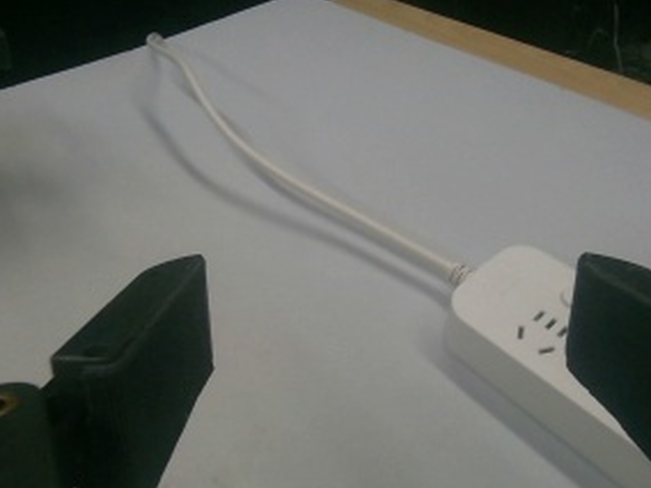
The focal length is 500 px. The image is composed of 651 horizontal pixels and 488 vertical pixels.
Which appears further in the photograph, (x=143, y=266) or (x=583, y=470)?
(x=143, y=266)

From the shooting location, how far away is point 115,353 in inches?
2.53

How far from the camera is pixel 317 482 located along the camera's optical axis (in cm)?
21.7

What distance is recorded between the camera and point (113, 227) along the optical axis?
35.0 cm

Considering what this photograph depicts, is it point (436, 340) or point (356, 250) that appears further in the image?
point (356, 250)

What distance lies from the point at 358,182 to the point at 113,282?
0.589 ft

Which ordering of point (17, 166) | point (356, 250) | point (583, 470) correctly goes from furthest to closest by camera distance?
point (17, 166) → point (356, 250) → point (583, 470)

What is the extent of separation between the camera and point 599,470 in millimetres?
211

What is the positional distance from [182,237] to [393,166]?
162mm

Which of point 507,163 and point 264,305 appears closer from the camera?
point 264,305

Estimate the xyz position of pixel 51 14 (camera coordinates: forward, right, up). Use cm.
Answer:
(57.8, -31.4, 26.3)

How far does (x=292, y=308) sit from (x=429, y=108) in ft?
0.785

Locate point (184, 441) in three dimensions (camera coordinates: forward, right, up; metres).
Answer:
(0.235, -0.067, -0.093)

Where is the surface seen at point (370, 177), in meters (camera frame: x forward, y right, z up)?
(0.370, 0.033, 0.049)

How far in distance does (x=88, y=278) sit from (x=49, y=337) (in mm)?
46

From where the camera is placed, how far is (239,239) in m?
0.332

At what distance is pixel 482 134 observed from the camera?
1.315ft

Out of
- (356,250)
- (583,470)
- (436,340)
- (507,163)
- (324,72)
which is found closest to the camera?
(583,470)

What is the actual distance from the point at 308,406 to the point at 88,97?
1.312 ft

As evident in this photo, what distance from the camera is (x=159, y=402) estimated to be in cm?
7.3

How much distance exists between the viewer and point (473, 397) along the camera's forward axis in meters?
0.240

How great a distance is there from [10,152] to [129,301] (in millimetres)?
432

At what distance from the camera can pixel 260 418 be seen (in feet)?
0.790
